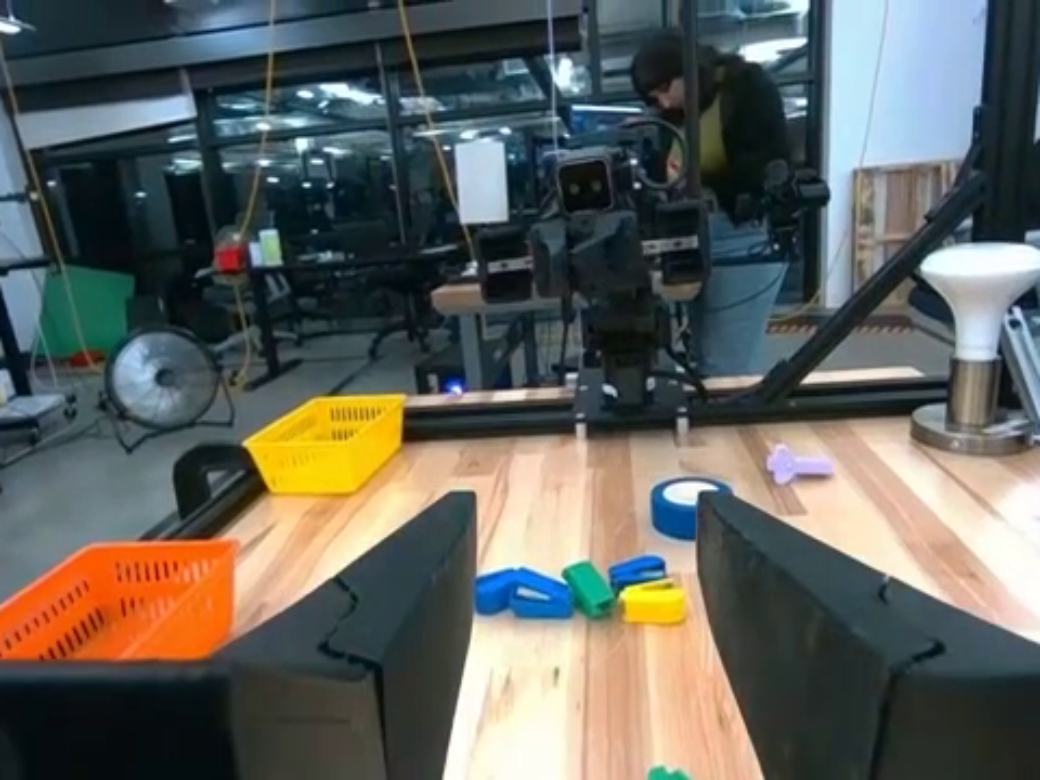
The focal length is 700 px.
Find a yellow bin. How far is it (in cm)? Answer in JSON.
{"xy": [352, 453], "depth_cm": 65.3}
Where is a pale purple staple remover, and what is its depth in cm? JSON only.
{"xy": [789, 466], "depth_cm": 61.6}
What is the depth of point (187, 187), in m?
4.721
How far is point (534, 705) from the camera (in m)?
0.366
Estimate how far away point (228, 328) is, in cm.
491.8
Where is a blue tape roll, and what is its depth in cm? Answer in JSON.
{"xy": [674, 495], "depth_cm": 56.3}
